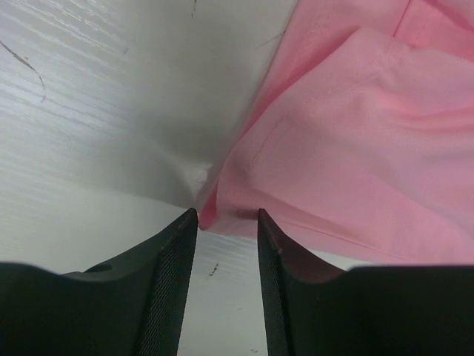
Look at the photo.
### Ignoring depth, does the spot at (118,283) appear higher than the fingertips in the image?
No

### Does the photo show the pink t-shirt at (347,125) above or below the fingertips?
Above

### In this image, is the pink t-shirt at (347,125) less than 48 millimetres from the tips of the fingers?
No

